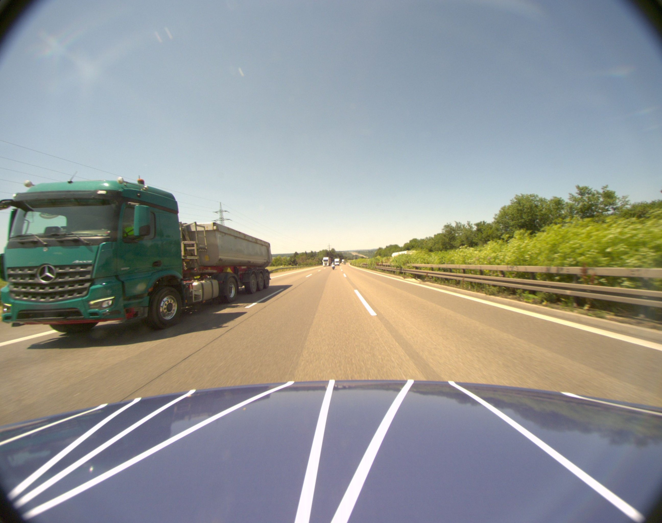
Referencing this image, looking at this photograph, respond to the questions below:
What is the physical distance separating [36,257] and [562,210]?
46590 millimetres

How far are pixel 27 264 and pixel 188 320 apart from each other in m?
3.52

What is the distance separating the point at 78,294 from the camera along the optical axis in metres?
4.59

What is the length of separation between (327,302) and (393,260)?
16160mm

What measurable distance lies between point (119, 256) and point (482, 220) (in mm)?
65075

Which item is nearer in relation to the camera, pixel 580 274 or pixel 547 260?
pixel 580 274

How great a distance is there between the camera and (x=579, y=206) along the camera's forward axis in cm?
3026

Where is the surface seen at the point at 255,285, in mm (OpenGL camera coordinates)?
(-4224, -1172, -12727)

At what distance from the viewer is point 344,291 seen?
12.7m

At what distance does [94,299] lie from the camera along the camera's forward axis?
15.1 ft

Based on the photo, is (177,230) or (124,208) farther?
(177,230)

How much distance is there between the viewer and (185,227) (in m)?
8.47

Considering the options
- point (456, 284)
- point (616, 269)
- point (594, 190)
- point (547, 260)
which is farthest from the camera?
point (594, 190)

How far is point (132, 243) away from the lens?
17.6 feet

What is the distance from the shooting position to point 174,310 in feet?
20.1

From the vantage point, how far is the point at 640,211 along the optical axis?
76.8ft

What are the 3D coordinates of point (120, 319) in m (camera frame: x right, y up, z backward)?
(-4.28, -1.12, -4.70)

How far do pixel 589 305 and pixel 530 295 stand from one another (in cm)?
130

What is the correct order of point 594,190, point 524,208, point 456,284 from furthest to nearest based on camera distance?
1. point 524,208
2. point 594,190
3. point 456,284

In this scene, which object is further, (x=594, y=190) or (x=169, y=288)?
(x=594, y=190)

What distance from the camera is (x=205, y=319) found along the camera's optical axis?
7.28 metres

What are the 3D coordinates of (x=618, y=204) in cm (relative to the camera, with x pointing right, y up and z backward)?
(3538, 737, -2878)

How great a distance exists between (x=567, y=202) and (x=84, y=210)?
4520 cm
